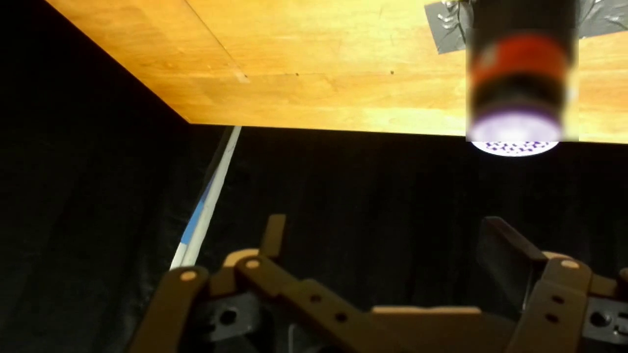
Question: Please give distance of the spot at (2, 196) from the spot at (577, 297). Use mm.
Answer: 727 millimetres.

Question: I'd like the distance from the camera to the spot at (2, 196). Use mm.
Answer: 562 millimetres.

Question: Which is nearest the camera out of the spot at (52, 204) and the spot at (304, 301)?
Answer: The spot at (304, 301).

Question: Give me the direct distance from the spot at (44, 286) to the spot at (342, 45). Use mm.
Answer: 649 millimetres.

